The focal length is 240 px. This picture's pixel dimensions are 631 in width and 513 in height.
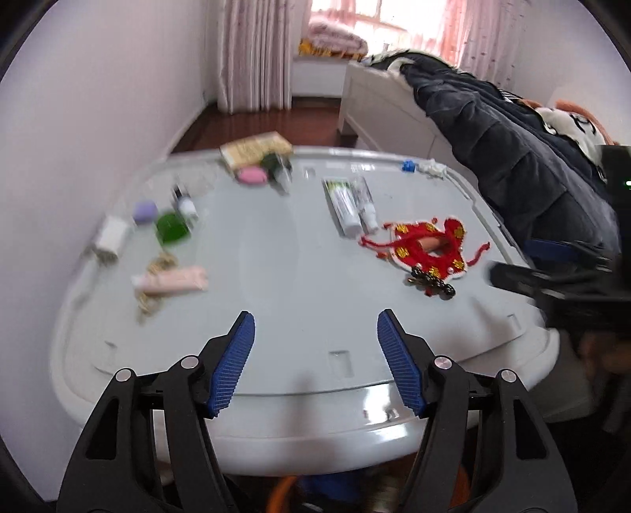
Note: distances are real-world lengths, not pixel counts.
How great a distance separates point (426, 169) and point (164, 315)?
46.6 centimetres

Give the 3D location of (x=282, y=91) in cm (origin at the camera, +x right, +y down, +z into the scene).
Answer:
(-26.6, -125.6, 152.9)

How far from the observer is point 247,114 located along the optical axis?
1.56m

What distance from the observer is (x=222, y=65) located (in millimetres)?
1247

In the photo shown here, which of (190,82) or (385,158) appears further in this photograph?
(190,82)

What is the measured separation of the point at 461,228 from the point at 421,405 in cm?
27.2

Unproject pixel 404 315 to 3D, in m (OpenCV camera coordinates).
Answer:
(0.085, 0.057, 0.224)

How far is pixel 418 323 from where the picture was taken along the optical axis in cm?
21.8

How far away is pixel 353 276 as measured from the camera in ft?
0.82

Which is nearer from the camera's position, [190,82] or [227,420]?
[227,420]

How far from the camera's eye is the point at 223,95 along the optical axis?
1429 millimetres

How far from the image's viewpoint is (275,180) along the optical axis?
1.136 ft

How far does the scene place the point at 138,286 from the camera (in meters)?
0.19

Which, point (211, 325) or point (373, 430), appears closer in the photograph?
point (373, 430)

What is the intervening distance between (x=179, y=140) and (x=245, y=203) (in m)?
1.14

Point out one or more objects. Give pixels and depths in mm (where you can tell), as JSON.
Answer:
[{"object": "red embroidered cloth", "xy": [430, 247], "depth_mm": 273}, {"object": "pink tube", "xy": [174, 278], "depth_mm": 212}, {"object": "bin", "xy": [282, 495]}, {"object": "yellow box", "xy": [256, 150], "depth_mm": 361}, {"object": "pale grey tabletop", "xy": [284, 276], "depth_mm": 242}, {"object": "green disc", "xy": [172, 229], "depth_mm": 248}]

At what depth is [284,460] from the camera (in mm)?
130

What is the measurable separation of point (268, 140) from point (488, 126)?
44.8cm
